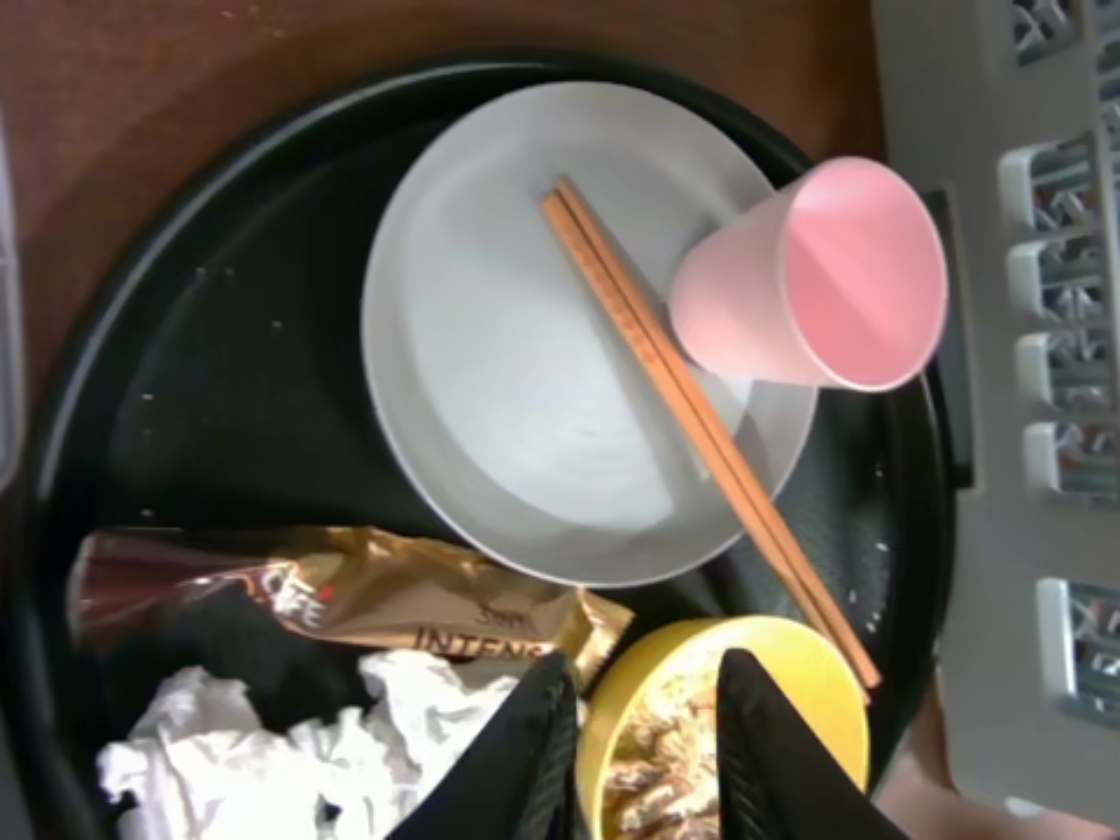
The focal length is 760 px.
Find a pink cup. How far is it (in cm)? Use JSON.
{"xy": [834, 267], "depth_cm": 28.0}
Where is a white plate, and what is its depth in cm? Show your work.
Pixel: (540, 444)
Endpoints: (538, 575), (582, 82)
Size in the image = √((582 - 538)² + (575 - 82)²) = 495 px
Actual size ≈ 18.0 cm
Distance from the camera = focal length × actual size / size in the image = 760 × 18.0 / 495 = 27.6 cm
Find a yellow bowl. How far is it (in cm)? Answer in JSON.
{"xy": [794, 652], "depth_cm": 30.0}
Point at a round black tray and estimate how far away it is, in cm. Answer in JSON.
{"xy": [208, 428], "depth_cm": 23.6}
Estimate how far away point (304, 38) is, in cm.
25.4
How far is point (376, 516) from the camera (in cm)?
26.1
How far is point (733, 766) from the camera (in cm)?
8.2
